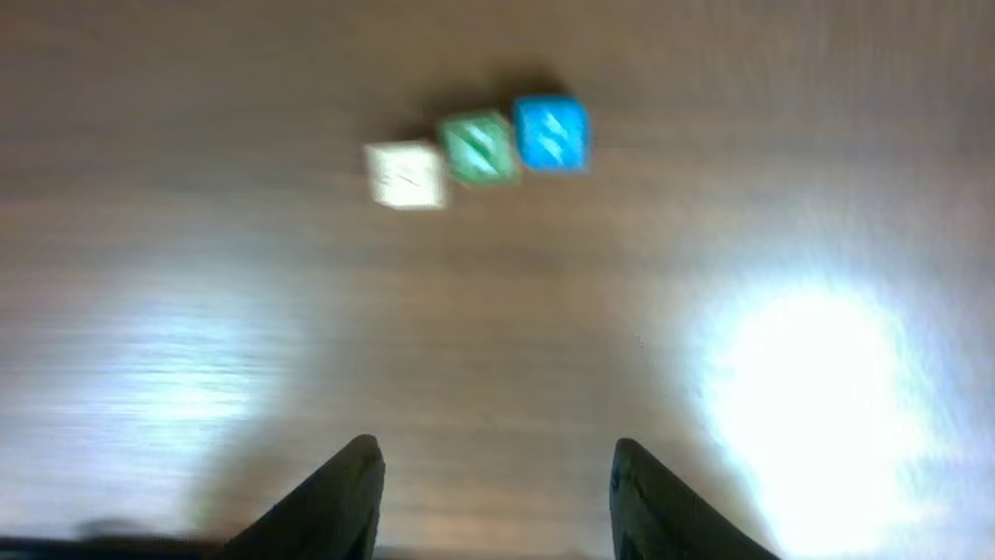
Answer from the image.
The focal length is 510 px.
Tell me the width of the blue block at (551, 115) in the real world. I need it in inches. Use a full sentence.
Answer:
To fit around the blue block at (551, 115), the fingers should spread 1.4 in.
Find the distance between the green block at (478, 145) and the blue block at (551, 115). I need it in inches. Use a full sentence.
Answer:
As the crow flies, the green block at (478, 145) to the blue block at (551, 115) is 1.6 in.
